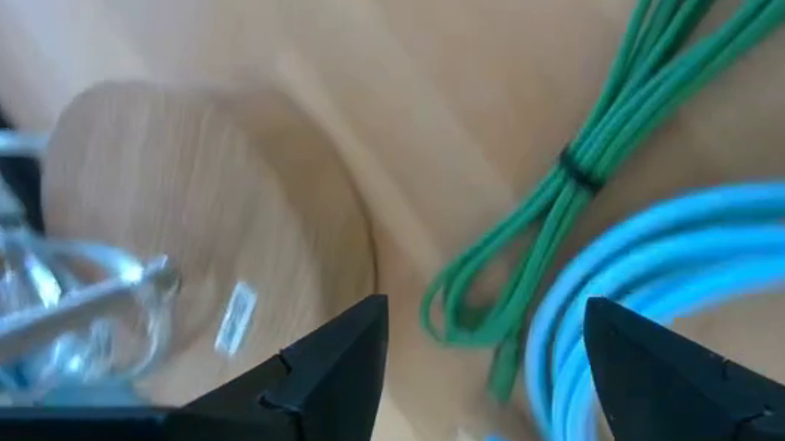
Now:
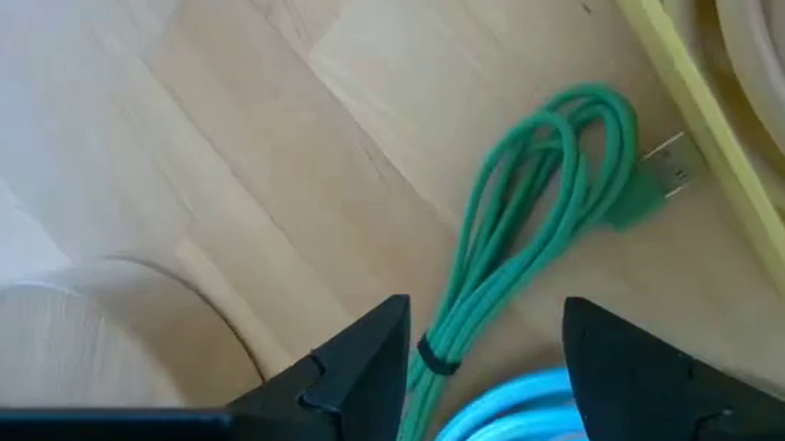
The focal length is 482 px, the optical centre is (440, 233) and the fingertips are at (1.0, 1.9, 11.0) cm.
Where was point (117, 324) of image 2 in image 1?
[223, 122]
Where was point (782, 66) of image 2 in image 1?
out of view
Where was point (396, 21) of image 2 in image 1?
out of view
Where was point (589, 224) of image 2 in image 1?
out of view
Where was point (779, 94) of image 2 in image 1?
out of view
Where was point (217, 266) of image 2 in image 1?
[323, 83]
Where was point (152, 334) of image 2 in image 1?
[257, 136]
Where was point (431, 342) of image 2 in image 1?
[575, 153]
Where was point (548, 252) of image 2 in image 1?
[739, 43]
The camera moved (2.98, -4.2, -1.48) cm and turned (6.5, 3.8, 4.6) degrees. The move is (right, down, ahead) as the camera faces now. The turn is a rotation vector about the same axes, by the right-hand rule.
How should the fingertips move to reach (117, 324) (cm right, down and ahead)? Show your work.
Same point in image 1: (223, 122)
Lens distortion: small
Without the rotation = (223, 122) rotated by (-6.5, -3.8, -4.6) degrees = (181, 195)
Disparity in y = 195 - 324 = -129 px
Pixels from centre = 195 - 233 = -38 px
Depth = (focal length × move down - pixels from centre × move ahead) / disparity = (482 × (-4.2) - (-38) × (-1.48)) / (-129) = (-2024.4 - 56.24) / (-129) = -2080.64 / (-129) = 16.1 cm
Right of the camera = (x - centre x) × depth / focal length = (117 - 440) × 16.1 / 482 = -10.8 cm
Down from the camera = (y - centre y) × depth / focal length = (324 - 233) × 16.1 / 482 = 3.0 cm
From the fingertips = (right, down, depth) - fingertips = (-10.8, 3.0, 16.1) - (1.0, 1.9, 11.0) = (-11.8, 1.1, 5.1) cm
Is that point where the fingertips would close? no
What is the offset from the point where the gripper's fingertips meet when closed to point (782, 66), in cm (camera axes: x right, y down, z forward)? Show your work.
Same point in image 1: out of view, so can't triangulate
Depth by eye ≈ 10.7 cm
Right of the camera = (x - centre x) × depth / focal length = (782 - 440) × 10.7 / 482 = 7.6 cm
Down from the camera = (y - centre y) × depth / focal length = (66 - 233) × 10.7 / 482 = -3.7 cm
From the fingertips = (right, down, depth) - fingertips = (7.6, -3.7, 10.7) - (1.0, 1.9, 11.0) = (6.6, -5.6, -0.3) cm
Is that point where the fingertips would close? no
